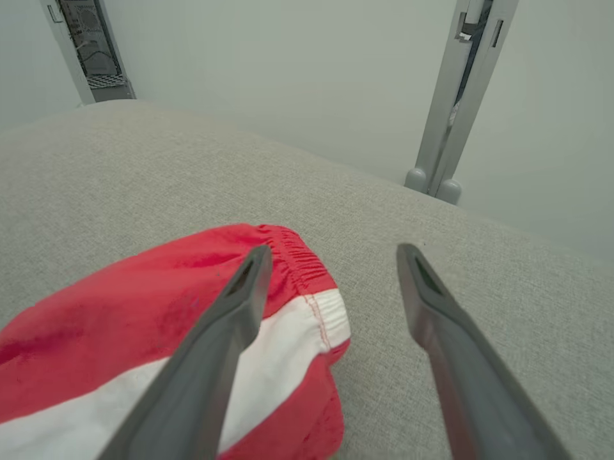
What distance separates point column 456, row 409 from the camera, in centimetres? 6.2 centimetres or so.
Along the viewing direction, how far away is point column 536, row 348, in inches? 7.8 inches.
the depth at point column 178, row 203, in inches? 11.8 inches from the camera.
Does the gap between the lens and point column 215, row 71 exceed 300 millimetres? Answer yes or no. yes
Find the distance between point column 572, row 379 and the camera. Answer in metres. About 0.183 metres from the camera.
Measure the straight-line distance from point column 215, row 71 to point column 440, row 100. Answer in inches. I'd say 22.0 inches.
